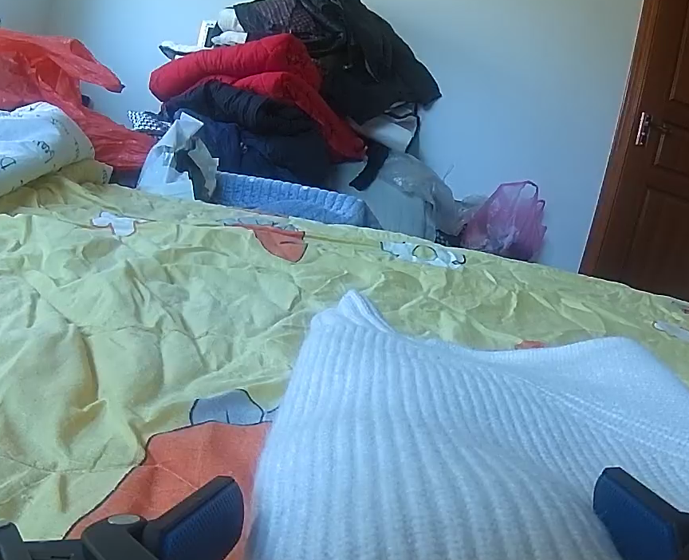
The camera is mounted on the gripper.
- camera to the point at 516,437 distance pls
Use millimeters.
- 176 mm
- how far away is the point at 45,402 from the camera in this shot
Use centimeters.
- 23.6 cm
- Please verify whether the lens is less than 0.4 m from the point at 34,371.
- yes
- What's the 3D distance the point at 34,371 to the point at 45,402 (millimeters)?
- 26 mm
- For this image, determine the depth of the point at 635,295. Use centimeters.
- 70.4 cm
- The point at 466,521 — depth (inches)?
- 5.2 in
